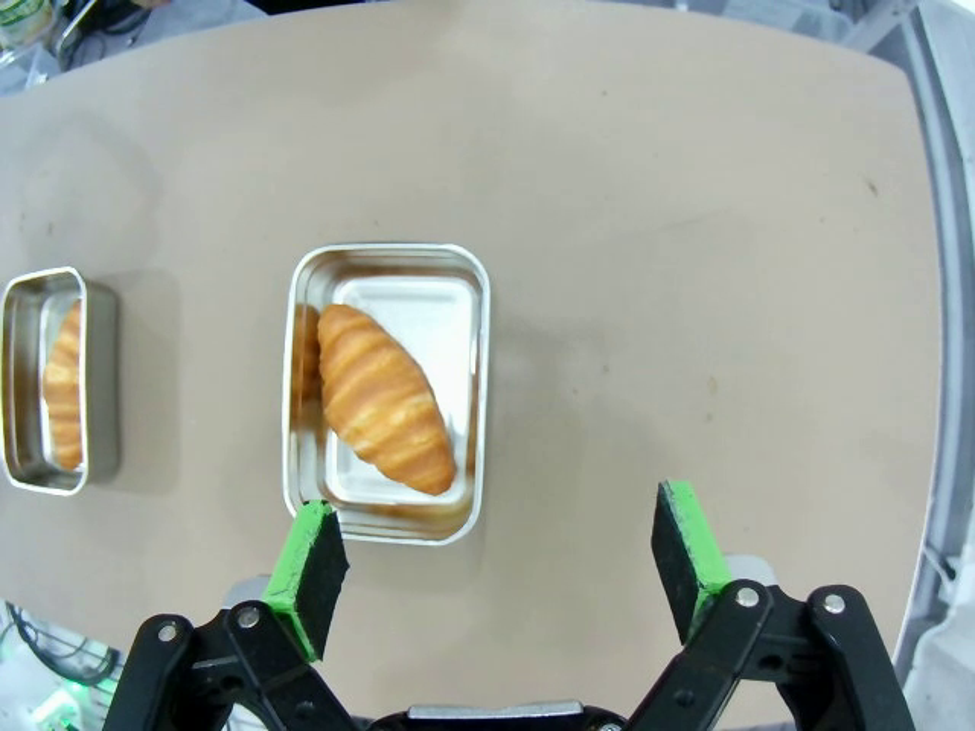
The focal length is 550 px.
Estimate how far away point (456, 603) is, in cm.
38.9
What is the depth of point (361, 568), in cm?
39.1
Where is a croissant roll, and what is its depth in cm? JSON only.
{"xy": [377, 396], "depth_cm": 34.7}
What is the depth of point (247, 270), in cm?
39.3
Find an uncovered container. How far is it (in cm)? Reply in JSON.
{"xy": [424, 290], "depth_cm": 38.4}
